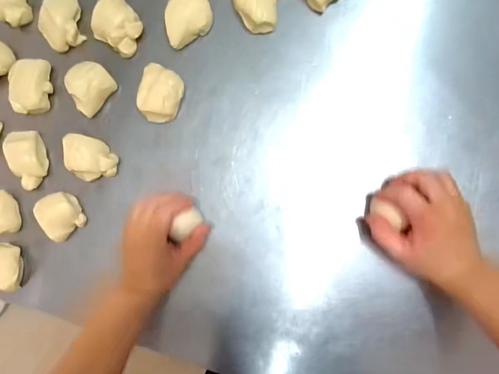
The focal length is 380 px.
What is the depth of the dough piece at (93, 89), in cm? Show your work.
Endpoints: (69, 68), (105, 104)
Physical size ≈ 6.6 cm
Size in the image = √((105 − 69)² + (104 − 68)²) = 51 px
Distance = focal length × physical size ÷ size in the image = 380 × 6.6 ÷ 51 = 49.2 cm
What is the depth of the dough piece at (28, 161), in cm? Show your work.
Endpoints: (27, 131), (27, 190)
Physical size ≈ 8.1 cm
Size in the image = 190 − 131 = 59 px
Distance = focal length × physical size ÷ size in the image = 380 × 8.1 ÷ 59 = 52.2 cm
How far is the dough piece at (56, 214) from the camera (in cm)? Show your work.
Endpoints: (43, 197), (66, 240)
Physical size ≈ 6.6 cm
Size in the image = √((66 − 43)² + (240 − 197)²) = 49 px
Distance = focal length × physical size ÷ size in the image = 380 × 6.6 ÷ 49 = 51.2 cm
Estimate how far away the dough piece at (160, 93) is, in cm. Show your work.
Endpoints: (167, 68), (149, 122)
Physical size ≈ 7.2 cm
Size in the image = √((167 − 149)² + (122 − 68)²) = 57 px
Distance = focal length × physical size ÷ size in the image = 380 × 7.2 ÷ 57 = 48.0 cm
